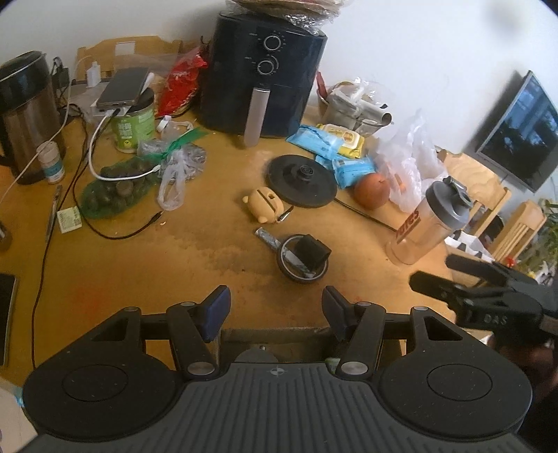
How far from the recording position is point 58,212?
1.027 feet

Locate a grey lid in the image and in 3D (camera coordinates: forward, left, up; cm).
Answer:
(447,204), at (34.2, -26.8, 4.4)

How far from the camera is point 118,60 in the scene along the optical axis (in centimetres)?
60.6

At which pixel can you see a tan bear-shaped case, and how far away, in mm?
(262,204), 430 mm

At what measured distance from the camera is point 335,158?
1.965 feet

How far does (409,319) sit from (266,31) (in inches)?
20.08

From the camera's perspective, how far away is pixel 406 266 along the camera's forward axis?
1.579ft

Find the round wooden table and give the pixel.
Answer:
(105, 265)

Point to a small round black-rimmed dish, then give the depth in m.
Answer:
(302, 262), 0.416 m

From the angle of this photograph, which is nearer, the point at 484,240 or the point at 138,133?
the point at 138,133

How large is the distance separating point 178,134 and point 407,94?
879 mm

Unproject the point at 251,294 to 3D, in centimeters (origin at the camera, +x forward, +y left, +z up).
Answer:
(37.4, 3.6, -9.2)

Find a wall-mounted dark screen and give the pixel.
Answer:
[523,132]

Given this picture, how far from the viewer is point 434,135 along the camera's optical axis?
989mm

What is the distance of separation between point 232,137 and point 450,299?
1.813 feet

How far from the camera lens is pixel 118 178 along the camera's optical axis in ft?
1.171

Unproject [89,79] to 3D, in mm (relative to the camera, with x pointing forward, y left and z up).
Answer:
(519, 560, 457)

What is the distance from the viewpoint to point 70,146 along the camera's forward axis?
445 millimetres

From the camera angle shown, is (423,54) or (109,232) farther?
(423,54)

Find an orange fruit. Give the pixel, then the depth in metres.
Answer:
[371, 191], 0.515 metres

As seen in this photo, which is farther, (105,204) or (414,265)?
(414,265)

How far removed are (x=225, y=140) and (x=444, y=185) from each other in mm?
469

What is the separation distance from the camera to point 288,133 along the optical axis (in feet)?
2.012
